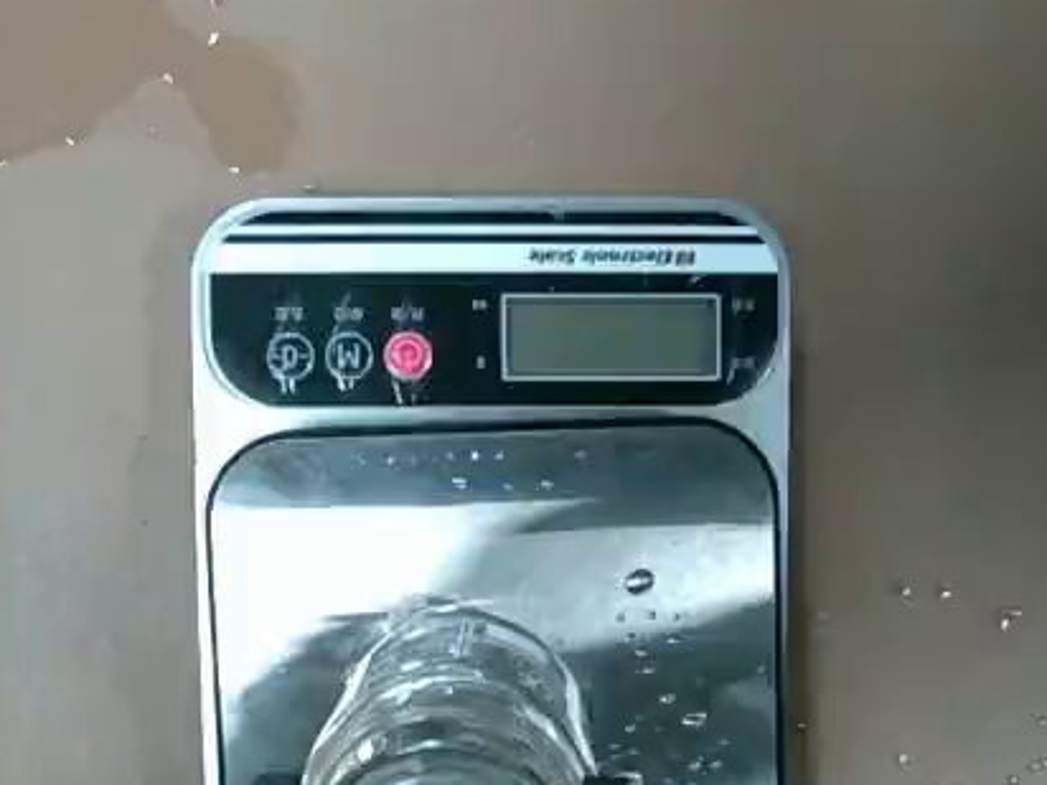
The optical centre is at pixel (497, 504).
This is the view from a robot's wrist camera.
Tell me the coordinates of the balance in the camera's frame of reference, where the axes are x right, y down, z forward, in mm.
(4, -24, 243)
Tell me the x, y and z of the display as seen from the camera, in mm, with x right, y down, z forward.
(16, -41, 243)
